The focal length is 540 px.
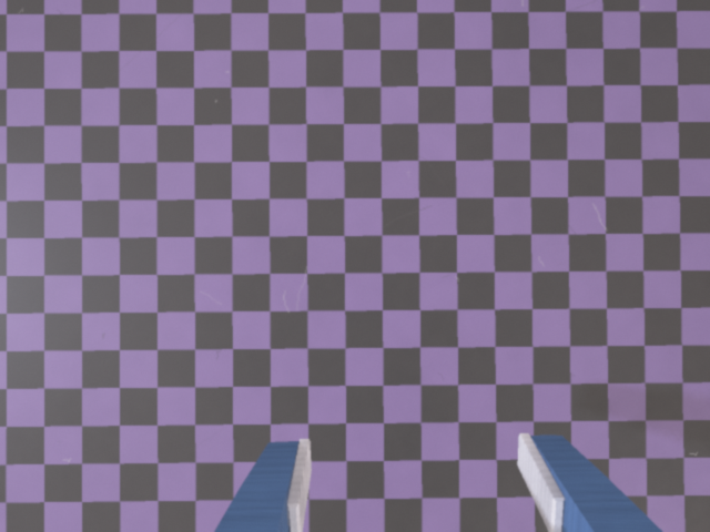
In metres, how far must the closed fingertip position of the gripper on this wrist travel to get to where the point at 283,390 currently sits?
0.079

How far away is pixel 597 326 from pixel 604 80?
89 millimetres

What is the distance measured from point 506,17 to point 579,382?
13.4cm

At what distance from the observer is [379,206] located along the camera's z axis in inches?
7.64

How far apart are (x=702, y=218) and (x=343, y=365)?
13.9cm

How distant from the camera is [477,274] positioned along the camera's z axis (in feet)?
0.637

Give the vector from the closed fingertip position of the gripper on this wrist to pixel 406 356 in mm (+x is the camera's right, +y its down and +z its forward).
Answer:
(5, -11, 69)

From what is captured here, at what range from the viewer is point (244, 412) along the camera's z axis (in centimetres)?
19.3

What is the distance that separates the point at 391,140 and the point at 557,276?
0.077 meters

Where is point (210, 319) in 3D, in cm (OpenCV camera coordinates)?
(-5.2, 1.9, 19.3)

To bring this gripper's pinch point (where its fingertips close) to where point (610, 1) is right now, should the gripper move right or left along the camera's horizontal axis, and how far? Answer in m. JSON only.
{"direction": "right", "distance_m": 0.079}

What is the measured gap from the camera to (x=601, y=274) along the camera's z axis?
19.4 centimetres

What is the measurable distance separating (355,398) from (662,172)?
137 mm

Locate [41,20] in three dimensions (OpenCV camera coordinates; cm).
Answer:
(-11.2, -8.8, 19.4)

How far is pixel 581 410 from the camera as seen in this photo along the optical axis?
19.4cm

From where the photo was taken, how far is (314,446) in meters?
0.193

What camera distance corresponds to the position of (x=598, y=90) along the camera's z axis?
0.195 m

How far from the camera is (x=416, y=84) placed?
19.5 centimetres

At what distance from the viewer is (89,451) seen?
192mm

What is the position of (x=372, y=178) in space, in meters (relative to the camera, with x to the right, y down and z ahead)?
(0.006, -0.031, 0.194)

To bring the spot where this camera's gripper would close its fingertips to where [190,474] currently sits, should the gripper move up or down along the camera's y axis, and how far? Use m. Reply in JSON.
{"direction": "down", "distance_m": 0.031}

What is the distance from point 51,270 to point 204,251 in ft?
0.180
